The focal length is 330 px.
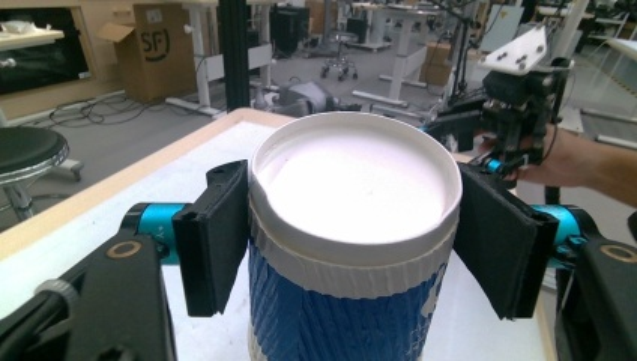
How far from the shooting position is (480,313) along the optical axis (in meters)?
0.311

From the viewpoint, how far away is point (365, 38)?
479.8cm

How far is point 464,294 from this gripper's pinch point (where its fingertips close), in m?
0.278

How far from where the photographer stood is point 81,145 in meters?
1.837

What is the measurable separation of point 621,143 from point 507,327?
9.896ft

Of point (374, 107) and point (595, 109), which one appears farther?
point (595, 109)

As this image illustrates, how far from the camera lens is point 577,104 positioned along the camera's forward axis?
3.171m

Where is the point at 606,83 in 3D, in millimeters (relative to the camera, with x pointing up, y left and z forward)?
(1026, -3051, 3436)

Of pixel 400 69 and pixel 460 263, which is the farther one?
pixel 400 69

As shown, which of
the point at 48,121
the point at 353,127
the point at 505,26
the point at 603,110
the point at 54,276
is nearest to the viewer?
the point at 353,127

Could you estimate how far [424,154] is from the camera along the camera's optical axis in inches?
4.20

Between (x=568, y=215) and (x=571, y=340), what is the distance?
0.030 metres

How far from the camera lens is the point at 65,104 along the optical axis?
230.4cm

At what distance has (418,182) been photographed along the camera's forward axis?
0.095 m

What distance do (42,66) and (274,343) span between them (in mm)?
2857

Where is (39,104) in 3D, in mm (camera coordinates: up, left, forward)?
(507, 1870, 2169)

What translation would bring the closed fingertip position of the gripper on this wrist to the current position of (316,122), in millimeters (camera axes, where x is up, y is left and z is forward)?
(28, 10, 2)

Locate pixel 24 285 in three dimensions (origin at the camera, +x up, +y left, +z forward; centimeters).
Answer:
(-9.8, 27.4, 30.2)

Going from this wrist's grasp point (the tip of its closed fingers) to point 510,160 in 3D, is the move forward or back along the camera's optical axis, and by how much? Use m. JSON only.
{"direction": "forward", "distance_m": 0.182}

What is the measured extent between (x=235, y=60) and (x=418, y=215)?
1.423 m

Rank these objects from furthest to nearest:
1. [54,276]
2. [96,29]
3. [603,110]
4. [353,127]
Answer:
[603,110] > [96,29] > [54,276] > [353,127]

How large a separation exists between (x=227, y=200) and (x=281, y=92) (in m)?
2.200

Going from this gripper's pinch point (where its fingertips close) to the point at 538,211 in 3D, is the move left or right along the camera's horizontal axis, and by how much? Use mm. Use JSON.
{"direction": "right", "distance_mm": 41}

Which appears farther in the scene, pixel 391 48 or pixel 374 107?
pixel 391 48

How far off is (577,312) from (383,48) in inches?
211.90

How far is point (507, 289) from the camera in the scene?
0.077 meters

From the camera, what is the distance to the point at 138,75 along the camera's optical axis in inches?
91.40
